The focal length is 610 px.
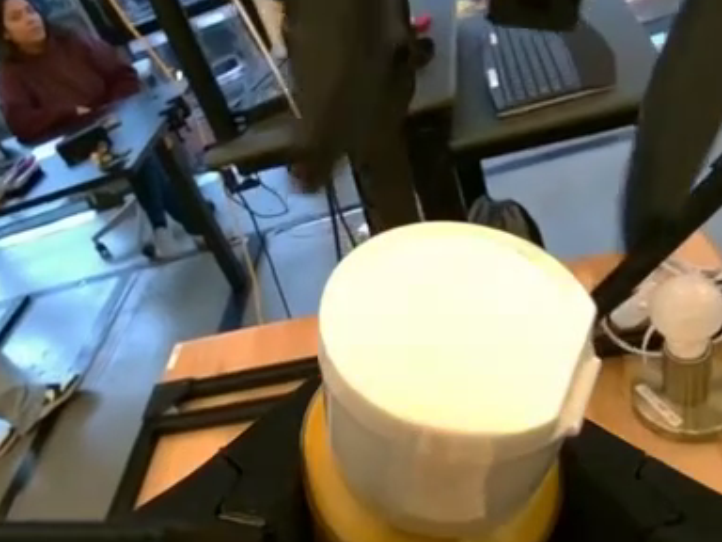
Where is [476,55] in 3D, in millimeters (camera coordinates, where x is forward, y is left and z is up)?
(1207, -225, 419)

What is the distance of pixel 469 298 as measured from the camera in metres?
0.061

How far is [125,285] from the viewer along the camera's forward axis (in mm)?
2945

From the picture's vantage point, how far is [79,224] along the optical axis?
11.987 feet

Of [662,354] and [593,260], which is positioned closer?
[662,354]

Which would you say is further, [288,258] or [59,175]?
[288,258]

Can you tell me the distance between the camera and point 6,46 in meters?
2.234

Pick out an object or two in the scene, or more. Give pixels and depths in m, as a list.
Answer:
- yellow paint bottle (440, 426): 0.051 m

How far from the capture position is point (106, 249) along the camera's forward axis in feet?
10.837

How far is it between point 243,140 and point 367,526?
1.086m

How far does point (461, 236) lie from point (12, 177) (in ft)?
7.582

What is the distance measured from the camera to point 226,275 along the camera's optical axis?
99.17 inches

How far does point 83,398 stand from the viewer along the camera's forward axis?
7.745 feet

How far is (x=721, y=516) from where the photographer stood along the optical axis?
0.060 m

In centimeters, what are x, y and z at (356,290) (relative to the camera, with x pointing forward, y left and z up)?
(6.2, 0.1, -0.2)

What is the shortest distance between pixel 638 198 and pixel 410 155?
97.0cm

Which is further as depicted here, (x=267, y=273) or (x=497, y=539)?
(x=267, y=273)

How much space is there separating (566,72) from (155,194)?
187.0 centimetres
